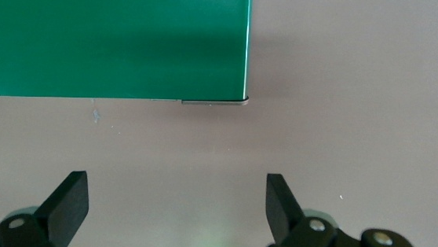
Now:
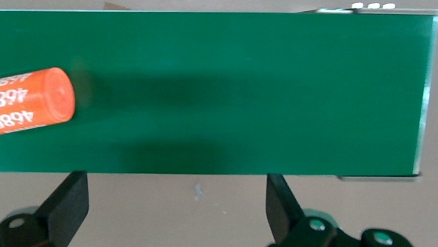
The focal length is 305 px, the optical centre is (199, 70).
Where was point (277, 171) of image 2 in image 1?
[129, 95]
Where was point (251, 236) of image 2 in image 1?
[142, 151]
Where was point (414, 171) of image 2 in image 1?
[243, 97]
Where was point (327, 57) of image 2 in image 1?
[160, 5]
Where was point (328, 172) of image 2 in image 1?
[172, 97]
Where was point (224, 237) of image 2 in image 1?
[120, 151]
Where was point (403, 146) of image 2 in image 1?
[229, 77]
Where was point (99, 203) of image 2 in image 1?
[21, 124]
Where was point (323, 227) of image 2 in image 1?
on the gripper
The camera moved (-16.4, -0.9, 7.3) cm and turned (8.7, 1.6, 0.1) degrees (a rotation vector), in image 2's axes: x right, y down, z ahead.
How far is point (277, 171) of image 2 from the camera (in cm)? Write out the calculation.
Same point in image 1: (129, 95)
Lens distortion: small
Without the rotation = (129, 95) rotated by (-8.7, -1.6, -0.1) degrees = (118, 143)
Shift in x = 118 - 277 = -159 px
Pixels from centre = 118 - 199 = -81 px
Depth = (focal length * move right - pixels from centre * move ahead) / shift = (305 * (-16.4) - (-81) * 7.3) / (-159) = (-5002 - (-591.3)) / (-159) = -4410.7 / (-159) = 27.7 cm
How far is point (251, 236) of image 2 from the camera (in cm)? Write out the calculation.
Same point in image 1: (142, 151)
Lens distortion: small
Without the rotation = (142, 151) rotated by (-8.7, -1.6, -0.1) degrees = (130, 204)
Shift in x = 130 - 251 = -121 px
Pixels from centre = 130 - 199 = -69 px
Depth = (focal length * move right - pixels from centre * move ahead) / shift = (305 * (-16.4) - (-69) * 7.3) / (-121) = (-5002 - (-503.7)) / (-121) = -4498.3 / (-121) = 37.2 cm
